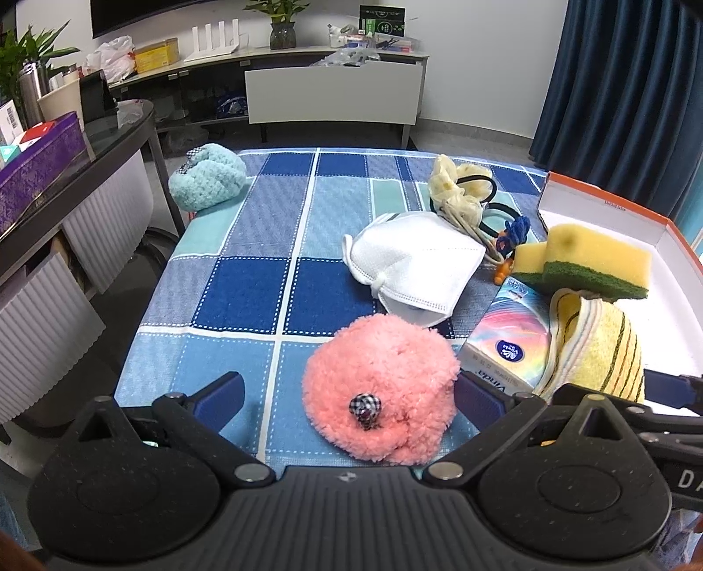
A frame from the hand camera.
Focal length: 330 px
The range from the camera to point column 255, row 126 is 137.0 cm.
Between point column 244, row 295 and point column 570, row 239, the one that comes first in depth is point column 570, row 239.
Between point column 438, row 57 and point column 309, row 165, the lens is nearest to point column 309, row 165.
